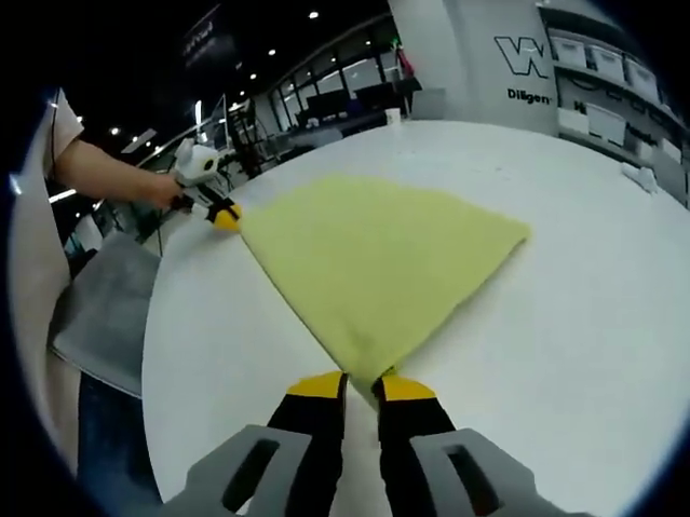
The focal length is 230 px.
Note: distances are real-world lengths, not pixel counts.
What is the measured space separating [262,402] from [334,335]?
0.071 meters

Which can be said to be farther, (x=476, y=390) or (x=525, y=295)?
(x=525, y=295)

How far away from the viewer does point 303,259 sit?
234 millimetres

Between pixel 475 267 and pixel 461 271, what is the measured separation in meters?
0.013

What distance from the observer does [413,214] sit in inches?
9.27

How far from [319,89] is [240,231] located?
549.2 cm

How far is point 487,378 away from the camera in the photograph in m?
0.100

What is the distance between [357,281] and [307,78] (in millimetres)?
6048

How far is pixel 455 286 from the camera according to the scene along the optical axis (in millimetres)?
147

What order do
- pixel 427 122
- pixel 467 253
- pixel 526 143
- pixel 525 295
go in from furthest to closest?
pixel 427 122 → pixel 526 143 → pixel 467 253 → pixel 525 295

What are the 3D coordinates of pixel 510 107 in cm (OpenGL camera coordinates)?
(165.8, 160.7, -150.2)

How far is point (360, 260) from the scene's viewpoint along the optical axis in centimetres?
20.0

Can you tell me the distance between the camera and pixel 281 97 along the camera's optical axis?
5.176 m

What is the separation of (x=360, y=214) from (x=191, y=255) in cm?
34.2

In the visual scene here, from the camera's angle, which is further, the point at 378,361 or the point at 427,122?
the point at 427,122

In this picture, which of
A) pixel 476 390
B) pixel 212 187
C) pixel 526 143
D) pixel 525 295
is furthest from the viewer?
pixel 526 143

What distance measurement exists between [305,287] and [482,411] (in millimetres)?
166

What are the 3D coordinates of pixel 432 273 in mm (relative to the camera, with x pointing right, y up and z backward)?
(65, -11, -163)

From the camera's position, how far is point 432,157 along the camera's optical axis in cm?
41.6

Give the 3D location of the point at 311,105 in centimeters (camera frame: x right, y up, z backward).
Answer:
(-44.8, 195.1, -241.6)

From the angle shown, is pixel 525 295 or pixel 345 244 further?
pixel 345 244

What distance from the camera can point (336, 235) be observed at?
24.6 centimetres

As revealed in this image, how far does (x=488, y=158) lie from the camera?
14.24 inches
